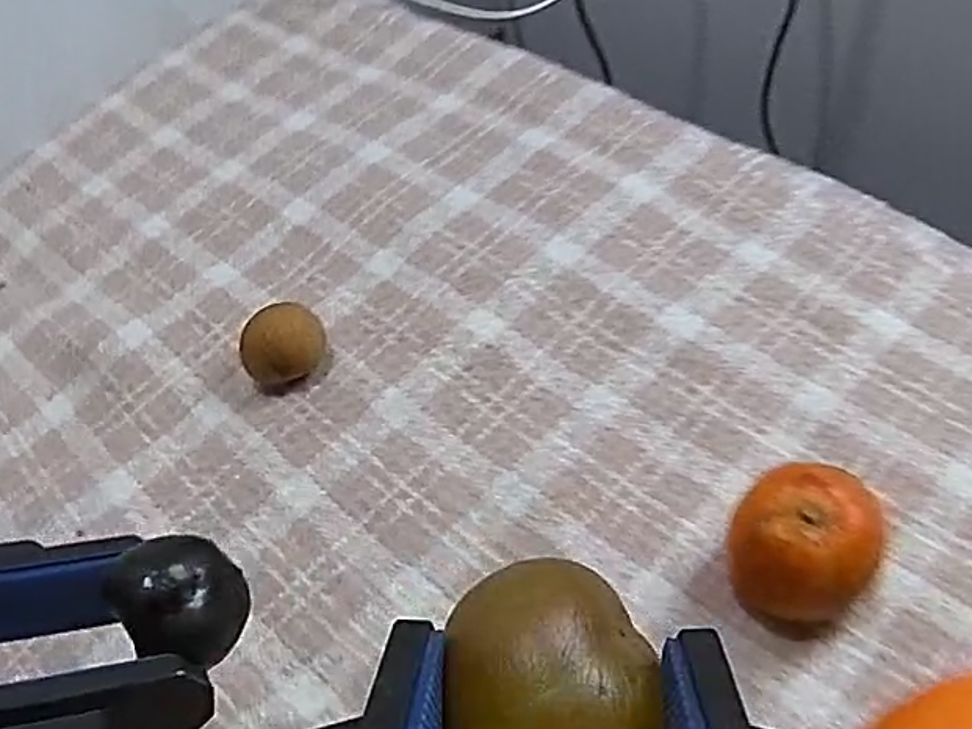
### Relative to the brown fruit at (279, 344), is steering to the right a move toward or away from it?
Away from

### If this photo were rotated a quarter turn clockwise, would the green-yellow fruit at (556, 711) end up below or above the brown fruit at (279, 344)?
Below

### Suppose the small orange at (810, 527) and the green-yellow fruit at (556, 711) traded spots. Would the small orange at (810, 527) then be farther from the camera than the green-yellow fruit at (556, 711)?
No

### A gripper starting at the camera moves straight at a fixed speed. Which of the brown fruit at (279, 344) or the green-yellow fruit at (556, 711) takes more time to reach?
The brown fruit

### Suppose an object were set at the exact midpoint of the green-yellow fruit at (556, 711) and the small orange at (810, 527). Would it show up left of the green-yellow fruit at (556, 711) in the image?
No

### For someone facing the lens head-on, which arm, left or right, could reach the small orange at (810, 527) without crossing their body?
Left

